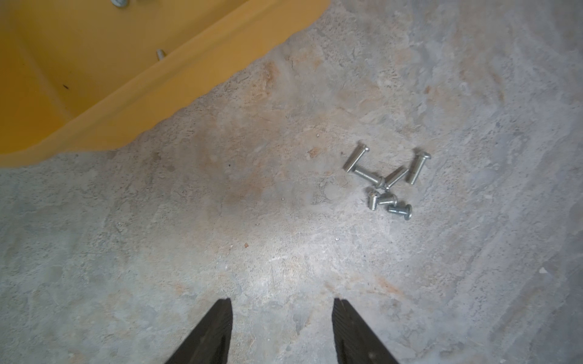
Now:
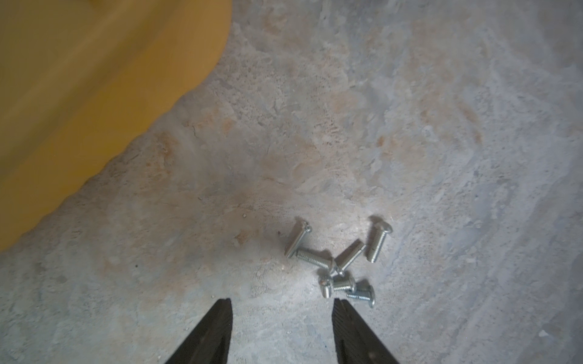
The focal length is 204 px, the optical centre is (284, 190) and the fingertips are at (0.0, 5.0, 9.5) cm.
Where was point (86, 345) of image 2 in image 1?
[177, 227]
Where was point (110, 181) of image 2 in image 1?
[224, 95]
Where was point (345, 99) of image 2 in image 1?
[405, 54]
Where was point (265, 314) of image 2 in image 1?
[320, 220]
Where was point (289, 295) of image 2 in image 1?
[342, 206]
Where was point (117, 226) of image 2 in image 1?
[222, 130]
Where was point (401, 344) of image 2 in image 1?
[425, 263]
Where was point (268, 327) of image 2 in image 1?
[321, 232]
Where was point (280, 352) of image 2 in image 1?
[327, 255]
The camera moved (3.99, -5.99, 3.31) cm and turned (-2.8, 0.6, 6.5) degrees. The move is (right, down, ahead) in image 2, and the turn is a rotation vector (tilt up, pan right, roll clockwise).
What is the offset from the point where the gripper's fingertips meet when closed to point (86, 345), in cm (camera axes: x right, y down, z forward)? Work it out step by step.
In image 1: (177, 227)
Lens distortion: small
With the camera's turn undone = (177, 227) rotated by (2.8, -0.6, -6.5) degrees = (180, 229)
Parallax in y = 229 - 345 = -116 px
Pixels from centre = 229 - 190 = 39 px
Depth = (focal length * move down - pixels from centre * move ahead) / parallax = (204 * (-5.99) - 39 * 3.31) / (-116) = (-1221.96 - 129.09) / (-116) = -1351.05 / (-116) = 11.6 cm
Right of the camera ~ -11.3 cm
Down from the camera ~ 8.3 cm
Offset = (right, down, depth) - fingertips = (-11.3, 8.3, 11.6) - (0.0, 5.0, 9.5) = (-11.3, 3.3, 2.1) cm
Between the fingers? no
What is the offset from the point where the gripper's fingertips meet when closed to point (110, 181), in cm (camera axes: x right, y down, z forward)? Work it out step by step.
In image 1: (224, 95)
Lens distortion: small
With the camera's turn undone = (224, 95) rotated by (2.8, -0.6, -6.5) degrees = (209, 90)
Parallax in x = 209 - 110 = 99 px
Pixels from centre = 209 - 284 = -75 px
Depth = (focal length * move right - pixels from centre * move ahead) / parallax = (204 * 3.99 - (-75) * 3.31) / 99 = (813.96 - (-248.25)) / 99 = 1062.21 / 99 = 10.7 cm
Right of the camera = (x - centre x) * depth / focal length = (110 - 284) * 10.7 / 204 = -9.1 cm
Down from the camera = (y - centre y) * depth / focal length = (181 - 190) * 10.7 / 204 = -0.5 cm
Offset = (right, down, depth) - fingertips = (-9.1, -0.5, 10.7) - (0.0, 5.0, 9.5) = (-9.1, -5.5, 1.2) cm
Between the fingers? no
